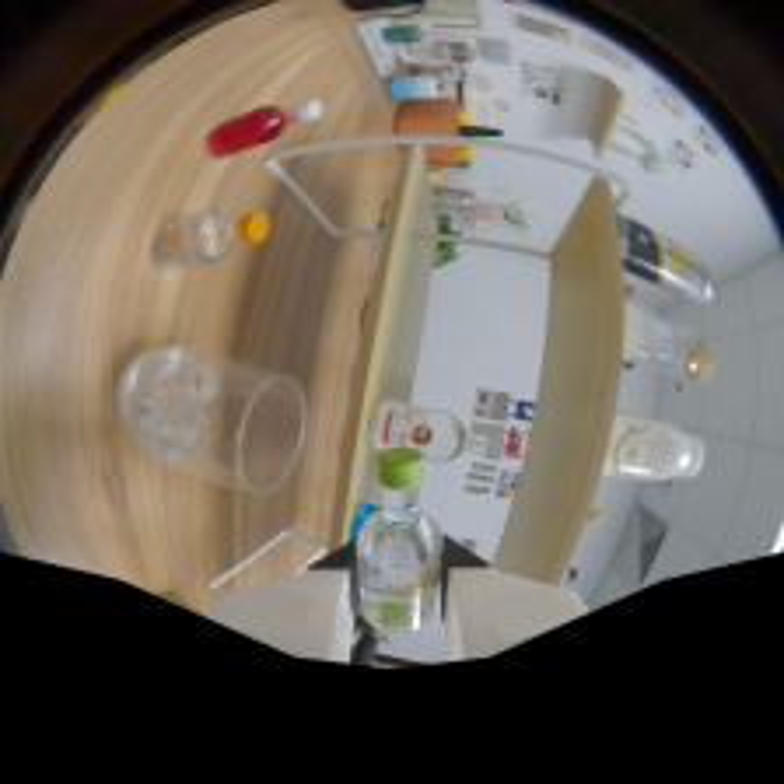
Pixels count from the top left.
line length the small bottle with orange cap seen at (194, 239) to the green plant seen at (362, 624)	316mm
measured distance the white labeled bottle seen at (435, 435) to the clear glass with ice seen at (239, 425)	131mm
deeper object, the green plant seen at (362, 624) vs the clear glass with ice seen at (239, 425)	the green plant
